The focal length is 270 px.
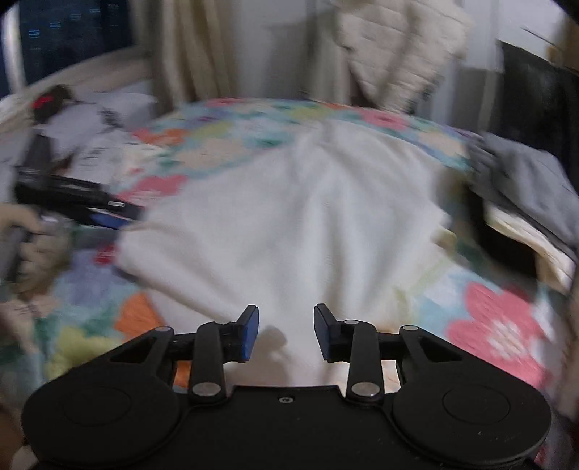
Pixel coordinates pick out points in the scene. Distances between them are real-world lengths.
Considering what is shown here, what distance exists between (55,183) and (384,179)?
16.64 inches

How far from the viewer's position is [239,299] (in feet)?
0.794

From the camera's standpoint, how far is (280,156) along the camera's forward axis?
43.1 cm

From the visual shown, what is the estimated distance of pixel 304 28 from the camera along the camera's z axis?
113.2cm

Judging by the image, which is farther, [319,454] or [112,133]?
[112,133]

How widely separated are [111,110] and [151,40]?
2.035 feet

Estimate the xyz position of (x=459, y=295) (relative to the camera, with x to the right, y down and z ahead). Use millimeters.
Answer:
(198, 52, 254)

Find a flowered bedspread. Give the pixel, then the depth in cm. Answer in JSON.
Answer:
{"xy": [499, 325], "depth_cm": 22.0}

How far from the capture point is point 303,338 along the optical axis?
0.213 meters

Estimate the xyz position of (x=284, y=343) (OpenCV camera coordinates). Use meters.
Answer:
(0.002, 0.075, 0.211)

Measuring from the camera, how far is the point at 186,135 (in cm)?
64.8

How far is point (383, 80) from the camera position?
0.865 meters

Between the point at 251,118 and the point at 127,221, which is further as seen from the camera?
the point at 251,118

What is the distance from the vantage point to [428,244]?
29.6 cm

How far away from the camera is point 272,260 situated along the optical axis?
268 millimetres

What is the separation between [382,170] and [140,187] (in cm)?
43.8

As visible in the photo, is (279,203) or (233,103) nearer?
(279,203)

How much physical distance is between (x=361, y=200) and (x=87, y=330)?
37.1cm
